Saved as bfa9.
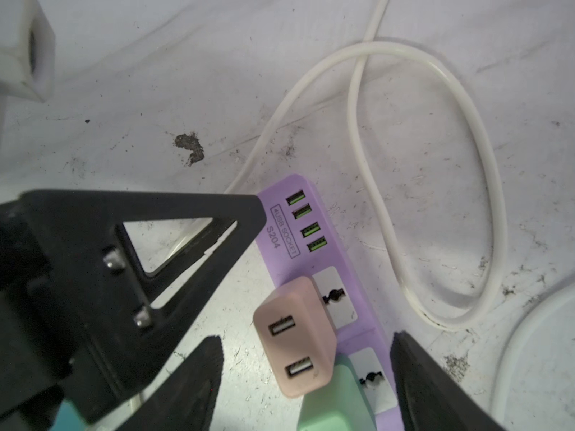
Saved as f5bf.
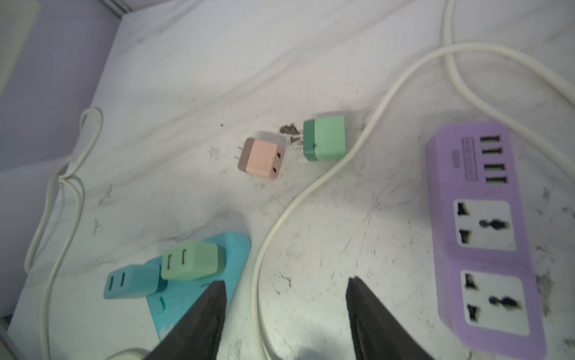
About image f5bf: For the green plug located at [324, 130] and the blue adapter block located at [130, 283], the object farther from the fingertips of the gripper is the blue adapter block.
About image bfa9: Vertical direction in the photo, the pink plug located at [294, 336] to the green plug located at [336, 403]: down.
